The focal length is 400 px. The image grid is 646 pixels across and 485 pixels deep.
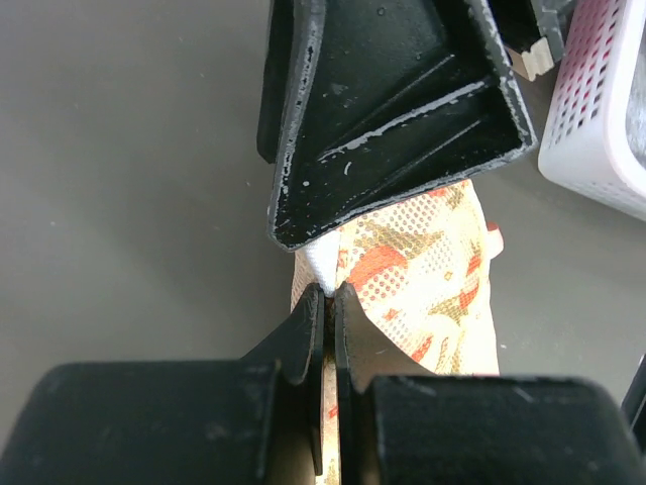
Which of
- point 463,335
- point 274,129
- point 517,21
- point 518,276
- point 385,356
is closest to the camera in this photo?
point 385,356

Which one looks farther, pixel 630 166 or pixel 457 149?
pixel 630 166

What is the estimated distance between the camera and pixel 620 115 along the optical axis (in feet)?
0.737

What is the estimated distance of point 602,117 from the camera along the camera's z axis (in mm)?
235

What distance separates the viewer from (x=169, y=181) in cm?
26.1

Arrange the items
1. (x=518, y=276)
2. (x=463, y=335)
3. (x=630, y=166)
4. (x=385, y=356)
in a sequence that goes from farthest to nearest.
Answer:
1. (x=518, y=276)
2. (x=630, y=166)
3. (x=463, y=335)
4. (x=385, y=356)

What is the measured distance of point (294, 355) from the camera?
0.082 meters

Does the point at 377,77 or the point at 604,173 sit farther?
the point at 604,173

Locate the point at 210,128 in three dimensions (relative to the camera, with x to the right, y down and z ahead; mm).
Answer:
(-81, -78, 269)

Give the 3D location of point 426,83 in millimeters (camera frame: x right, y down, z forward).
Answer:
(24, -40, 97)

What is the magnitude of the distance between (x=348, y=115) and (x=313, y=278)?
61 millimetres

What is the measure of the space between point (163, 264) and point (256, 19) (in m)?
0.185

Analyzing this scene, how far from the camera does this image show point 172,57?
266 mm

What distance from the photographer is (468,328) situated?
19.3 cm

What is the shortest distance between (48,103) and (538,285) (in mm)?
377

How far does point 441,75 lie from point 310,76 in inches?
1.28

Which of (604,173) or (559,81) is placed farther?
(559,81)

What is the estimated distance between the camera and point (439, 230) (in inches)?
6.91

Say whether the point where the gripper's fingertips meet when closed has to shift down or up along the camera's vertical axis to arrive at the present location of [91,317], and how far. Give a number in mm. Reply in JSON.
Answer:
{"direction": "down", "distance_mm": 28}

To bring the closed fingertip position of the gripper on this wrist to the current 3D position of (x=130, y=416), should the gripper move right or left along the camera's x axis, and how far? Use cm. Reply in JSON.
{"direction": "left", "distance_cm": 1.7}

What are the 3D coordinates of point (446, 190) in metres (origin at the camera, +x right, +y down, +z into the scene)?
(0.054, -0.024, 0.180)

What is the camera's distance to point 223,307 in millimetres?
263

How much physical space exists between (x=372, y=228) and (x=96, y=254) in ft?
0.619

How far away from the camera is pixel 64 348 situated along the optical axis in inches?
9.46

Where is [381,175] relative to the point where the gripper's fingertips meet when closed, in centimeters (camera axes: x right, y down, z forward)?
(1.4, -3.8, -3.7)

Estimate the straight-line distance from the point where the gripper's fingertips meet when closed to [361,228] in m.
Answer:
0.028

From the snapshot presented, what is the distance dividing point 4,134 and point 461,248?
10.89 inches
